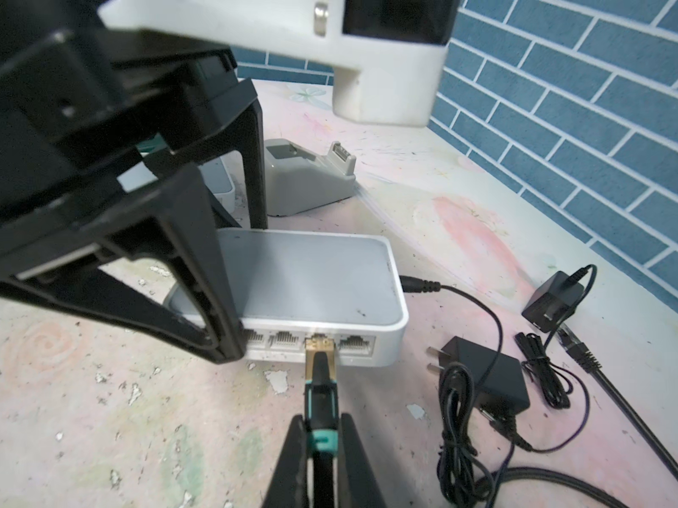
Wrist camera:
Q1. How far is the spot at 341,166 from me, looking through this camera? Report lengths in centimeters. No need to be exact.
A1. 33 cm

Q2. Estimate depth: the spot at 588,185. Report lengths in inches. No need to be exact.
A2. 18 in

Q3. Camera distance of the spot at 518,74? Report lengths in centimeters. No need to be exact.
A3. 51 cm

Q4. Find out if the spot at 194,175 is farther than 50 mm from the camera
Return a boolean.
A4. true

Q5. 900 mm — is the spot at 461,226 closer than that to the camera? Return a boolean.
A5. true

